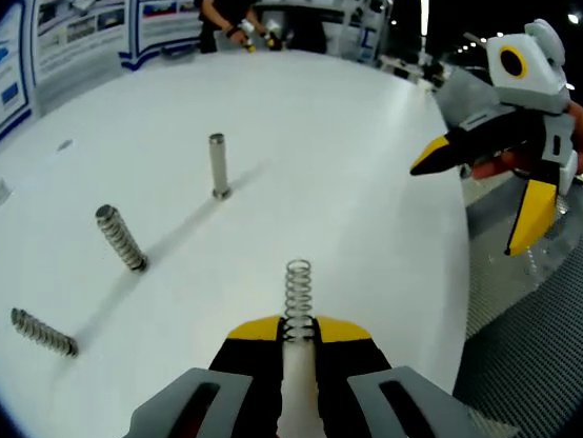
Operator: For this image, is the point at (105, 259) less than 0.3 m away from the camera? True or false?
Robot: true
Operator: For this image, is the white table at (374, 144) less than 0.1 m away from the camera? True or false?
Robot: false
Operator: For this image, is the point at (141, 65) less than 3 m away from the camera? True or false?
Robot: true
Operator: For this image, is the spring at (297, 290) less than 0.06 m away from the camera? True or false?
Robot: false
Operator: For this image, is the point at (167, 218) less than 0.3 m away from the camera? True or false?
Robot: true
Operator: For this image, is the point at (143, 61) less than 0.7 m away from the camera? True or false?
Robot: false
